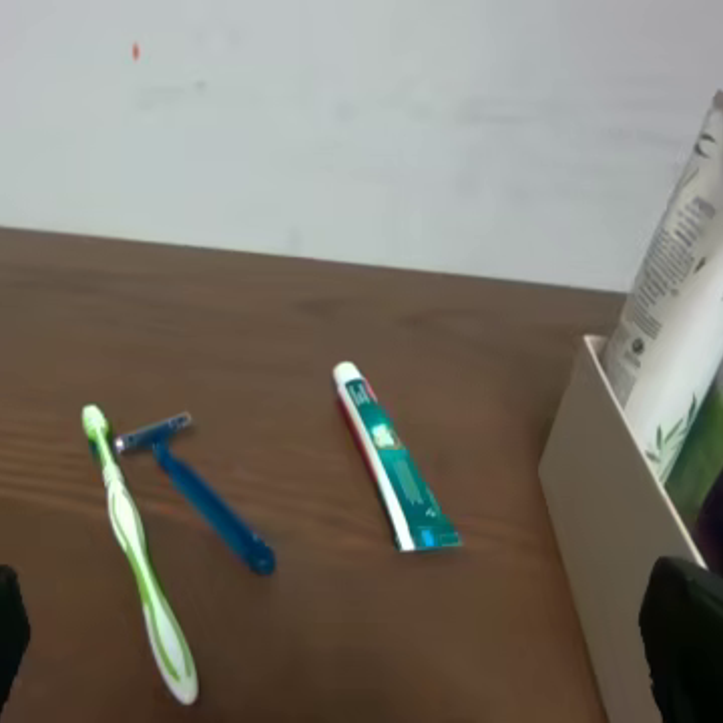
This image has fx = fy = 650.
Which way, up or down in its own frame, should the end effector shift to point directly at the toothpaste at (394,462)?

down

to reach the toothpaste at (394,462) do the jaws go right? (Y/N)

Y

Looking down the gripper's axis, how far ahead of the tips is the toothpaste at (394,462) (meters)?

approx. 0.222 m

